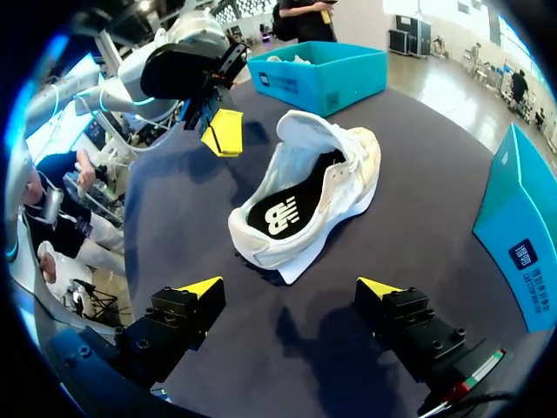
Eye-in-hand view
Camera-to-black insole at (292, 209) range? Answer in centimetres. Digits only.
22.6
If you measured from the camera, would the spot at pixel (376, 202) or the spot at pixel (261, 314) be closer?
spot at pixel (261, 314)
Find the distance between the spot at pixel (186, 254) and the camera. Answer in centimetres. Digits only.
29.9
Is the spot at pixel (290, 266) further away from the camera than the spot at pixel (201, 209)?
No.
